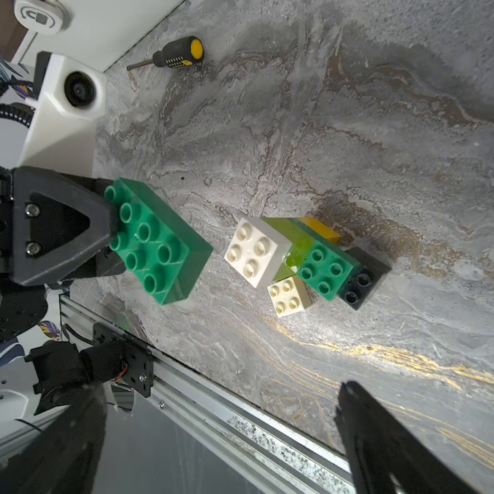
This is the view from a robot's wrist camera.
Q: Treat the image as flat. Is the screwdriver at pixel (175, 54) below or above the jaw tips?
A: Above
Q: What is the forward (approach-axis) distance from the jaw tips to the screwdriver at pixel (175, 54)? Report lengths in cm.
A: Approx. 34.3 centimeters
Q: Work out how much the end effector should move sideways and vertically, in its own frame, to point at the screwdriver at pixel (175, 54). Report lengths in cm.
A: Left 6.7 centimeters / up 12.9 centimeters
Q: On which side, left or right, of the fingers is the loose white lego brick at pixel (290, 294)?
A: Right
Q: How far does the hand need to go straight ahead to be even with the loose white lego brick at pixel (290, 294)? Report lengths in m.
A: Approx. 0.156 meters
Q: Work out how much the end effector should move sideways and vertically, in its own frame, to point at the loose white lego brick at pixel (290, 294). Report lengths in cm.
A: Right 6.0 centimeters / down 7.5 centimeters
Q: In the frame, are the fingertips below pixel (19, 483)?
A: No
